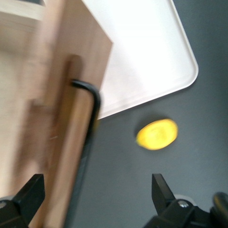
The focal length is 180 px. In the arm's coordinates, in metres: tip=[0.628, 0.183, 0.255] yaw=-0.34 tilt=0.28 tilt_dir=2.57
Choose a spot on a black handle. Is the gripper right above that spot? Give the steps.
Black handle: at (93, 115)
Where the gripper would land: (137, 129)
Gap right in the picture ~ -0.007 m
Gap up in the picture ~ 0.052 m
Picture right, in the arm's axes = (cos(yaw), sin(yaw)) = (cos(-0.34), sin(-0.34)) = (0.943, -0.333)
Picture up, in the arm's axes = (-sin(yaw), cos(yaw)) = (0.333, 0.943)
Move = gap right * picture right + gap up * picture up = -0.007 * (0.943, -0.333) + 0.052 * (0.333, 0.943) = (0.011, 0.051) m
Target = tip + move = (0.628, 0.183) + (0.011, 0.051) = (0.639, 0.234) m
Length of the move = sqrt(0.011**2 + 0.051**2) = 0.052 m
Lined up (within 0.02 m)? 0.052 >= 0.02, so no
